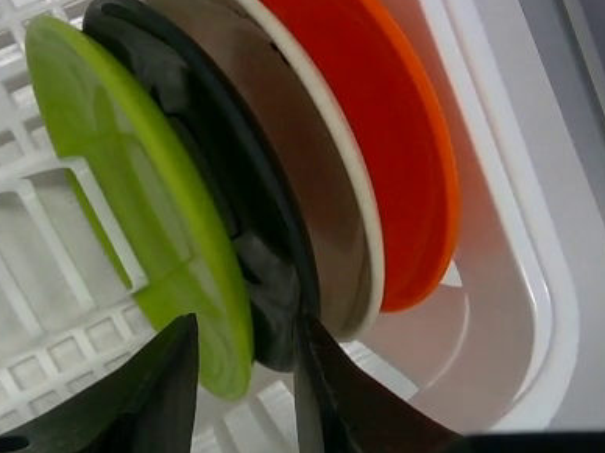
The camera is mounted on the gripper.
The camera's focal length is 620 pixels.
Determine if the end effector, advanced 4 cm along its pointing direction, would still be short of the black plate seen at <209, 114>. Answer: Yes
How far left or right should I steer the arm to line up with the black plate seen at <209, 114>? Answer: Left: 1.0 cm
